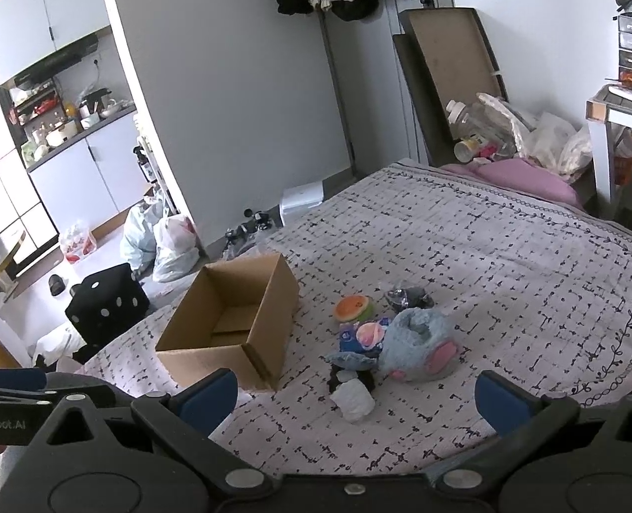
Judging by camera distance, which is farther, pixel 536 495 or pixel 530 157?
pixel 530 157

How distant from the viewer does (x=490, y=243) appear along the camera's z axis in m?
0.581

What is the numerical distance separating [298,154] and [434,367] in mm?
1551

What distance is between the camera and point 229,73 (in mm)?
1436

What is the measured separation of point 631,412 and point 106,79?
10.568ft

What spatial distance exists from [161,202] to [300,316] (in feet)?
4.611

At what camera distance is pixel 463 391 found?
1.242ft

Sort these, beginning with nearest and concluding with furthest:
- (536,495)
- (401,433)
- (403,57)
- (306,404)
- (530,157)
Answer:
(536,495) < (401,433) < (306,404) < (530,157) < (403,57)

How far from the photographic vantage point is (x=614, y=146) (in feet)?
1.905

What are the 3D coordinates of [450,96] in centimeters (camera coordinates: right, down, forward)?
(36.4, -45.6, 92.2)

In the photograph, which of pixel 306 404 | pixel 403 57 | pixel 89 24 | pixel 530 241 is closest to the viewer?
pixel 306 404

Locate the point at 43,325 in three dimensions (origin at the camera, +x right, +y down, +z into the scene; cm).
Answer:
(-160.6, 35.9, 171.0)

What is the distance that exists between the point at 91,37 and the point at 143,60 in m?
1.445

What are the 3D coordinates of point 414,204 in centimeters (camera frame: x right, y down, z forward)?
(20.0, -10.9, 74.2)

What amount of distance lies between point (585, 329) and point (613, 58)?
2.732ft

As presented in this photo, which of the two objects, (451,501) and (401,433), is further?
(401,433)

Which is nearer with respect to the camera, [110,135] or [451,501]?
[451,501]

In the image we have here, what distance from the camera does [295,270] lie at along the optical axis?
0.678 meters

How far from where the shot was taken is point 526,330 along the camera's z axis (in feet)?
1.354

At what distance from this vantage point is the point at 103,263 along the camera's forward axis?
6.654 ft

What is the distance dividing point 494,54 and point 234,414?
1.239m

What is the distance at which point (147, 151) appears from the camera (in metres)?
1.611

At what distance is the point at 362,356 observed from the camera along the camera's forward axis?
1.365 feet
